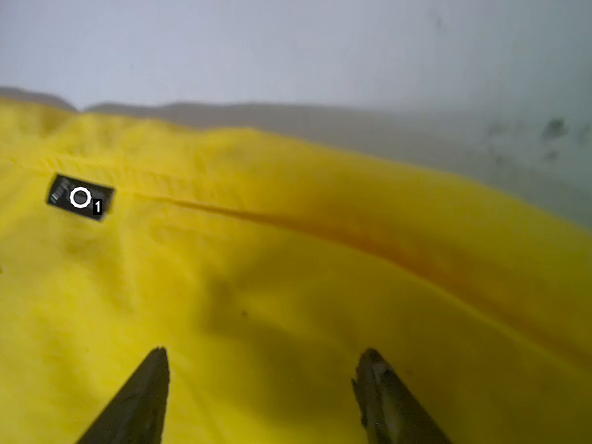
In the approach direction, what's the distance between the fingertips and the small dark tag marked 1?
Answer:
0.062 metres
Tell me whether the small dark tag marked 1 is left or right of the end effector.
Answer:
left
